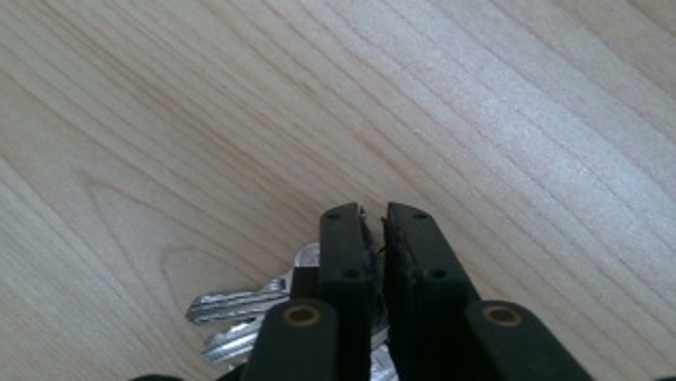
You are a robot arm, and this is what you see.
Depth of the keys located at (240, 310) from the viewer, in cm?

10.9

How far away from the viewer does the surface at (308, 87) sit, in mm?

119

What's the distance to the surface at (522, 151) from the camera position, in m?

0.115

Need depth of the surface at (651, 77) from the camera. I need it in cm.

11.1

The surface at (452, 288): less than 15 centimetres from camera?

yes

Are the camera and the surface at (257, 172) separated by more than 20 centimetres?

no

